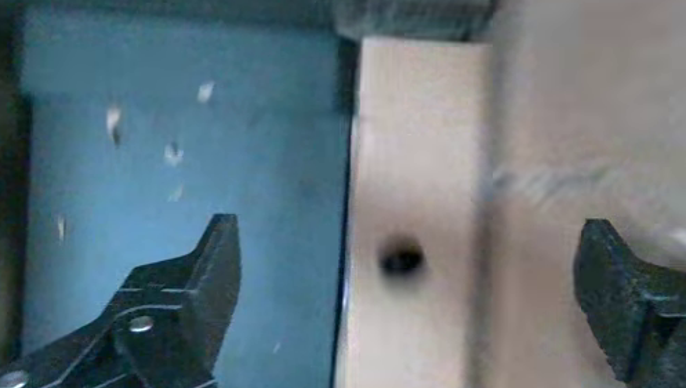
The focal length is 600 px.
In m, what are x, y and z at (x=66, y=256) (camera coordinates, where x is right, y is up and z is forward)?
(-0.142, -0.032, 0.316)

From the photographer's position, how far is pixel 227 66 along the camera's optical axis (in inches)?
11.99

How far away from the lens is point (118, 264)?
316mm

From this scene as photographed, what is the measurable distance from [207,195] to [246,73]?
6.5 cm

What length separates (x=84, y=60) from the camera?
30.1 centimetres

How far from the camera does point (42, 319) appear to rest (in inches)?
12.58

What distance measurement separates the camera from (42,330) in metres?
0.320

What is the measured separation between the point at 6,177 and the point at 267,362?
169mm

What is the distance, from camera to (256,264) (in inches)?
12.55

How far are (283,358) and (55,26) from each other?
20.1 centimetres

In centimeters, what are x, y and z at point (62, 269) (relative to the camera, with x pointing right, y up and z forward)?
(-14.4, -3.9, 31.7)

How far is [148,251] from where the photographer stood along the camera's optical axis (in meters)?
0.316

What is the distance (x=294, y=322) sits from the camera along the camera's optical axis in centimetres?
32.1

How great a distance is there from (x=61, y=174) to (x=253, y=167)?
9.7cm

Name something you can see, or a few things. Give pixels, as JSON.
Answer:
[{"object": "box", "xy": [416, 269]}]
